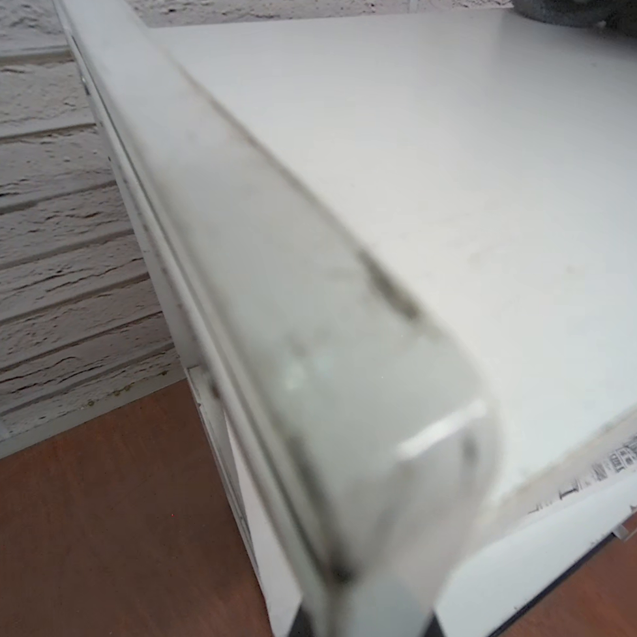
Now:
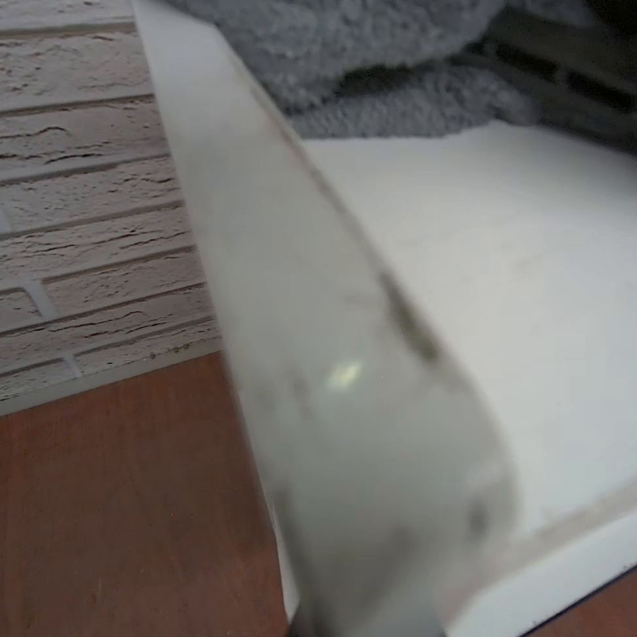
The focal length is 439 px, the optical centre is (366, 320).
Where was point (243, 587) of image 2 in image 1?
[224, 625]
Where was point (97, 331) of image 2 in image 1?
[25, 384]
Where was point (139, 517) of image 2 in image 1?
[99, 576]
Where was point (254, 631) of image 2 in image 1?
out of view
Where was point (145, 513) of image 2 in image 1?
[104, 571]
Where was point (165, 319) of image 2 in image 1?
[102, 361]
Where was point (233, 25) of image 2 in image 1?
moved
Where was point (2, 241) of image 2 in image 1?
out of view
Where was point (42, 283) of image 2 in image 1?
out of view
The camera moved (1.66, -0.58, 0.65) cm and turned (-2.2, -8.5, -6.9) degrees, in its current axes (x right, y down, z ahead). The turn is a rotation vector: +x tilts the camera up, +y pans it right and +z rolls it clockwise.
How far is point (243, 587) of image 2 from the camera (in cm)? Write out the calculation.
Match in image 1: (224, 625)
Lens distortion: small, but non-square pixels can throw off triangulation
Depth ~ 34.7 cm
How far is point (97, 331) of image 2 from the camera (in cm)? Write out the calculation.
Match in image 1: (25, 384)
Lens distortion: small
Corrected for the turn = (25, 384) rotated by (2.2, 8.5, 6.9) degrees = (116, 328)
Disparity in x = 116 - 97 = 19 px
Pixels from centre = 116 - 366 = -250 px
Depth = (focal length * move right - pixels from centre * move ahead) / disparity = (439 * 1.66 - (-250) * 0.65) / 19 = (728.74 - (-162.5)) / 19 = 891.24 / 19 = 46.9 cm
